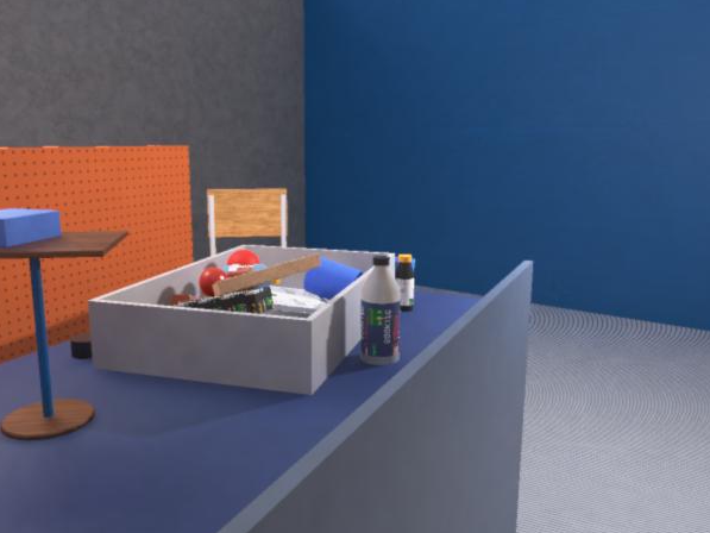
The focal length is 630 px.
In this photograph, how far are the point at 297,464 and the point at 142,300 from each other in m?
0.73

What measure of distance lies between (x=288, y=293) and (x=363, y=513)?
0.76 m

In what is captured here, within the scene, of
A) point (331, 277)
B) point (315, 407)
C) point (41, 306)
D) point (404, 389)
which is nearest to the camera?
point (404, 389)

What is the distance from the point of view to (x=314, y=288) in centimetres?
139.3

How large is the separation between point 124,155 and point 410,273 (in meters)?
0.84

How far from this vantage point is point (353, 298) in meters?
1.19

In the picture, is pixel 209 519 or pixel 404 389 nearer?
pixel 209 519

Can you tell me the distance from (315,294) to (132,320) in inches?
18.05

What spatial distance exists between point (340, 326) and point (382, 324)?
74 mm

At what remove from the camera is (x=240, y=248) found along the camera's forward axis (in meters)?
1.59

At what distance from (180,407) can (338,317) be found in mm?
306

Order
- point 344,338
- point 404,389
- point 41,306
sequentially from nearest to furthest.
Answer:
point 404,389 < point 41,306 < point 344,338

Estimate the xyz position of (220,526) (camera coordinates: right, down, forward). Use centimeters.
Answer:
(-13.8, 26.8, 65.3)

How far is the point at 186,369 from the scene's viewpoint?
104.1cm

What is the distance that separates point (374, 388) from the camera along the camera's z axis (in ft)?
3.33

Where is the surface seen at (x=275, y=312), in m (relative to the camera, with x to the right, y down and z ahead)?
(-0.181, 0.104, 1.438)

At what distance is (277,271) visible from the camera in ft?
3.90

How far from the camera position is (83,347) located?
44.56 inches

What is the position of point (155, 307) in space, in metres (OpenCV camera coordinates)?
(-0.327, 0.067, 1.035)

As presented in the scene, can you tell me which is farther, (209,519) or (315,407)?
(315,407)

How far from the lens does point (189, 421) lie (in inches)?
35.08

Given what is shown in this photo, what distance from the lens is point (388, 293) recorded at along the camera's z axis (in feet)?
3.59

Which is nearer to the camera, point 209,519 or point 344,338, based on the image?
point 209,519
